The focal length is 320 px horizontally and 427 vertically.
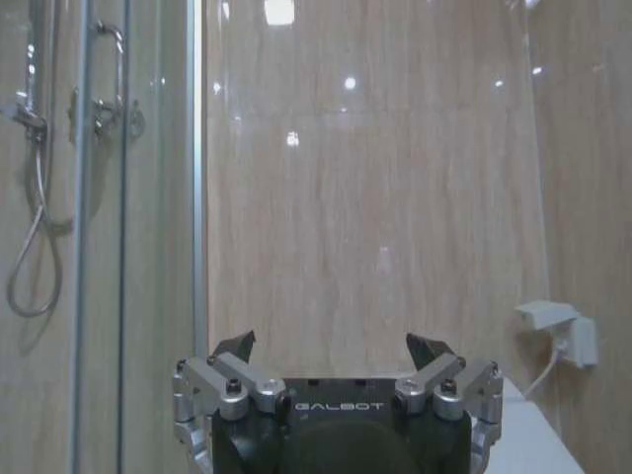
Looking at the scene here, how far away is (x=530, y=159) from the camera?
3.324 ft

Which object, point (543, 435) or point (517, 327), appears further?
point (517, 327)

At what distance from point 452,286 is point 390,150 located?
368mm

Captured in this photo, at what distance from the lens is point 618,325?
78.9 centimetres

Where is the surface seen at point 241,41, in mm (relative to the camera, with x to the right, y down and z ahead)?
(-248, -497, 1062)

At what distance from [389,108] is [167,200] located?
69.6 centimetres

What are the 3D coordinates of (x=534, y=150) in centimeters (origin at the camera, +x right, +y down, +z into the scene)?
(70.3, -22.0, 101.9)

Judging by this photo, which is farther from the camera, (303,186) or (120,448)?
(303,186)

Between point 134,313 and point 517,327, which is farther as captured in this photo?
point 517,327

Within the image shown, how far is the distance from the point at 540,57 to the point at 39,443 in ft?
5.66

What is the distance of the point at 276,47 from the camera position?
1.06 m

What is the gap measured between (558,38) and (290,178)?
878mm

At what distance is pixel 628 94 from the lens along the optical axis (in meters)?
0.76

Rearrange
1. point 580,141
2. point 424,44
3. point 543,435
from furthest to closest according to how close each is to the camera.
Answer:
point 424,44
point 580,141
point 543,435

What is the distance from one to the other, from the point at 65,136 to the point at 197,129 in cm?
39.8

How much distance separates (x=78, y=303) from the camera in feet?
1.64

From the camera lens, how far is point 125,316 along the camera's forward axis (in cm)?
60.8

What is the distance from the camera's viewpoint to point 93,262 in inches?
20.78

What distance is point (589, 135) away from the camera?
86.7 cm

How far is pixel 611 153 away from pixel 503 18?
495mm

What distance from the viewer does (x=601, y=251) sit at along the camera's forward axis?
0.83 meters

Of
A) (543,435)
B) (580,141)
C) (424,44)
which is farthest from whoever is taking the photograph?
(424,44)

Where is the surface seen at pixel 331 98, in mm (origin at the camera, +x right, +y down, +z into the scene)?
(49, -349, 1038)
